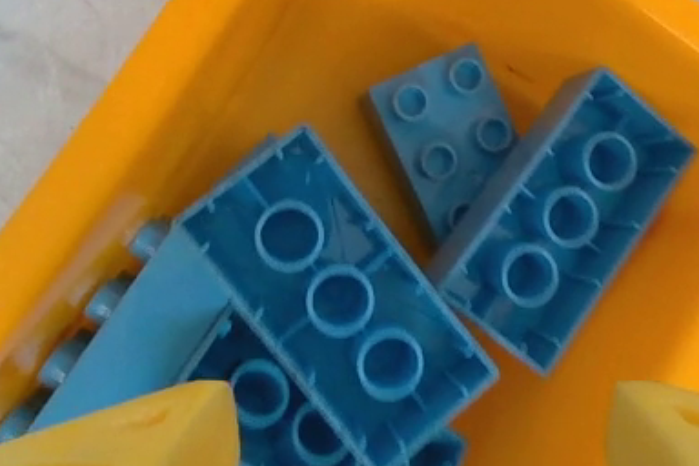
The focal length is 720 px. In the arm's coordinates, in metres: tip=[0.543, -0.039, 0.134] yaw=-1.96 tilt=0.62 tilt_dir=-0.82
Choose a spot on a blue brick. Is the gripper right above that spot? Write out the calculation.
Blue brick: at (563, 212)
Spot straight below the gripper: (351, 356)
Gap right in the image ≈ 0.050 m
Gap up in the image ≈ 0.027 m
Image right, in the arm's axes = (cos(yaw), sin(yaw)) = (cos(-1.96), sin(-1.96)) = (-0.379, -0.925)
Image up, in the arm's axes = (-sin(yaw), cos(yaw)) = (0.925, -0.379)
Move = gap right × image right + gap up × image up = 0.050 × (-0.379, -0.925) + 0.027 × (0.925, -0.379) = (0.006, -0.056) m
Target = tip + move = (0.543, -0.039) + (0.006, -0.056) = (0.549, -0.095) m
Length of the move = √(0.006² + (-0.056)²) = 0.056 m
Lined up (within 0.02 m)? 0.056 ≥ 0.02, so no
